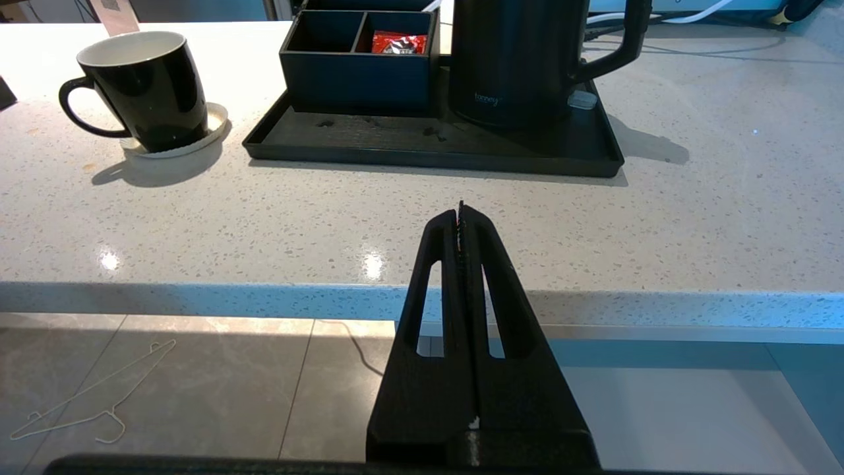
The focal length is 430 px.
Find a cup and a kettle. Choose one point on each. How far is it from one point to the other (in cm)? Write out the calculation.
Cup: pixel (139, 68), depth ≈ 36.4 cm
Kettle: pixel (519, 70), depth ≈ 39.9 cm
Offset in the image plane ≈ 33.5 cm
Depth offset = 39.9 - 36.4 = 3.5 cm
Distance = √(offset in the image plane² + depth offset²) = √(33.5² + 3.5²) = 33.7 cm
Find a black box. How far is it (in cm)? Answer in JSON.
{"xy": [341, 78], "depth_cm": 46.1}
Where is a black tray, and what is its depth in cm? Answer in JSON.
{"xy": [570, 149], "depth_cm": 39.7}
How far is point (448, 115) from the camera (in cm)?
46.2
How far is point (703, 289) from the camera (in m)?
0.273
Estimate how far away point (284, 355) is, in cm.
122.0
